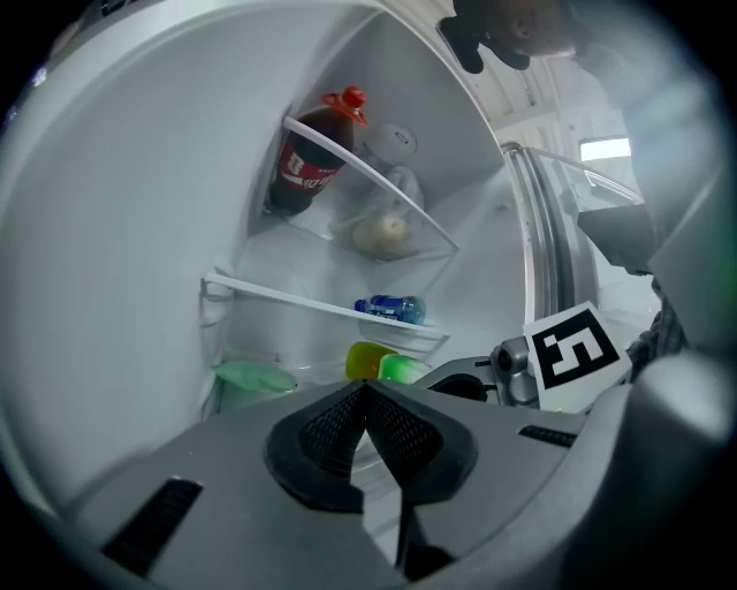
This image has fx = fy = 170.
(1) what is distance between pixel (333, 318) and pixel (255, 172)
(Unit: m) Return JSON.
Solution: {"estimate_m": 0.388}
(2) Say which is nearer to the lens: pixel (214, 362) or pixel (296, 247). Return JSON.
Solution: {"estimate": "pixel (214, 362)"}
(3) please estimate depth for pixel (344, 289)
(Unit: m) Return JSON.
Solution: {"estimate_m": 0.509}
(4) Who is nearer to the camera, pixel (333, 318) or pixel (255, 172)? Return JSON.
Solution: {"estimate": "pixel (255, 172)"}
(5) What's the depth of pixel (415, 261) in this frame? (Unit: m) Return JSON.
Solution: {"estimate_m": 0.471}
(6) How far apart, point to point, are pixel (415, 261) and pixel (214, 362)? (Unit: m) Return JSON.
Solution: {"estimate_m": 0.509}
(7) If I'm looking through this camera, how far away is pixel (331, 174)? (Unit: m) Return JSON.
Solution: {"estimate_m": 0.261}
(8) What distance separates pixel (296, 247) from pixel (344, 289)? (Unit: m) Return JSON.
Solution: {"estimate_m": 0.181}
